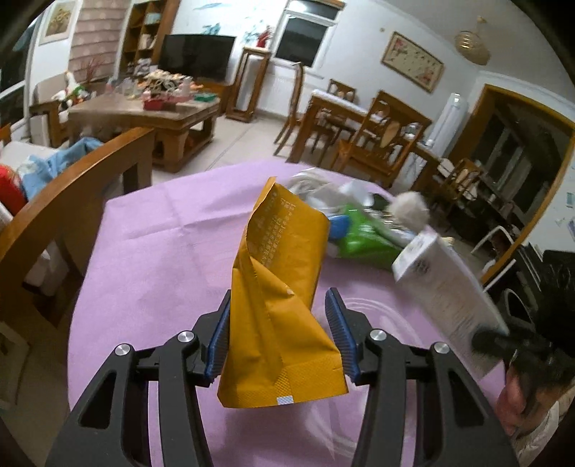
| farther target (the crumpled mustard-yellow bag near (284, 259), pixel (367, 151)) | pixel (367, 151) |
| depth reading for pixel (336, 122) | 2.43 m |
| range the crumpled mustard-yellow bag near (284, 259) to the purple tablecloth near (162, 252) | 0.12 m |
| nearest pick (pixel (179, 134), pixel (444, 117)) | pixel (179, 134) |
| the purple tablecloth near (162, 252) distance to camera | 0.17 m |
